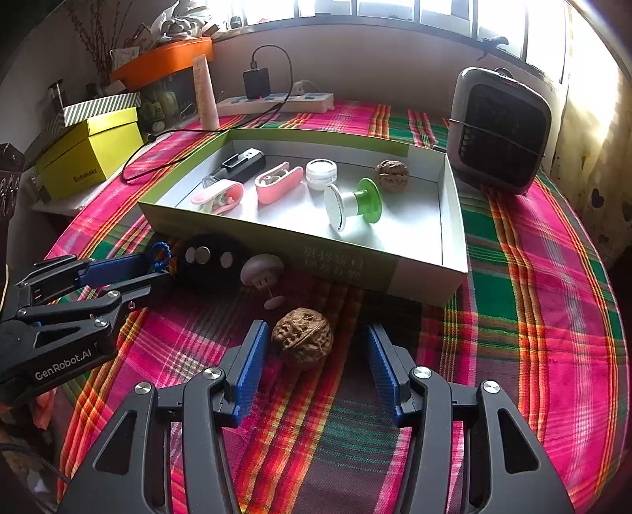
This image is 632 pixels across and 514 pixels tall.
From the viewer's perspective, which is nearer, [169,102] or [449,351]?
[449,351]

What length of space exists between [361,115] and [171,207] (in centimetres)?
36.4

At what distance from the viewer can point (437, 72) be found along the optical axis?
355mm

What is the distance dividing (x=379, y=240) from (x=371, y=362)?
9.1 cm

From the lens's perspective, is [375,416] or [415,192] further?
[415,192]

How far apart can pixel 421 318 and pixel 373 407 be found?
0.058 m

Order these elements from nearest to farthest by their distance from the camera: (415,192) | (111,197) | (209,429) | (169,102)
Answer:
(209,429)
(415,192)
(111,197)
(169,102)

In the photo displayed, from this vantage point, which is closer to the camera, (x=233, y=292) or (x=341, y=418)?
(x=341, y=418)

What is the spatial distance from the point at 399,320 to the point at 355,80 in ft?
1.791

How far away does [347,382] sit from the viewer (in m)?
0.110

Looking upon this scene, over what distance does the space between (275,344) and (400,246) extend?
0.108 metres

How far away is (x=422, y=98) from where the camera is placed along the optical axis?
0.412 m

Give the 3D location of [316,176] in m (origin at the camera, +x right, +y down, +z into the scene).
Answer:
(0.002, -0.075, 0.197)

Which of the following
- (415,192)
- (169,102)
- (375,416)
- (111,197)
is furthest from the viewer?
(169,102)

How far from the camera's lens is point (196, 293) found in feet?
0.480

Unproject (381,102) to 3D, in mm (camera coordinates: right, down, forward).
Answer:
(154, -372, 453)

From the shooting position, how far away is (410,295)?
0.434 feet

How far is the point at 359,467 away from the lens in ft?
0.268

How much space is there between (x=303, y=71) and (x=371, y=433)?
64.4 centimetres

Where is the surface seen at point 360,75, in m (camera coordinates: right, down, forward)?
(0.103, -0.428, 0.419)

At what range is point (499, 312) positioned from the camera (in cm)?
12.5

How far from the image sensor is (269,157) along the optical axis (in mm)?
252

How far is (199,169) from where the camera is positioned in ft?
0.723
